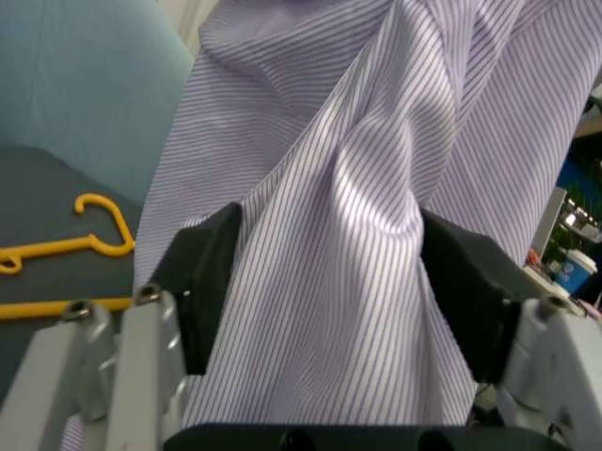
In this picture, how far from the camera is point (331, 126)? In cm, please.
Approx. 14.1 cm
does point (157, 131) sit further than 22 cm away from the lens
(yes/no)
Yes
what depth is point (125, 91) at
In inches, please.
Approx. 20.7 in
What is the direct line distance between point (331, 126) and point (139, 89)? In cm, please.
Approx. 50.1 cm
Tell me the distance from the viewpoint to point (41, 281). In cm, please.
Approx. 34.3 cm
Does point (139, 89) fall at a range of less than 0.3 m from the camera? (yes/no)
No
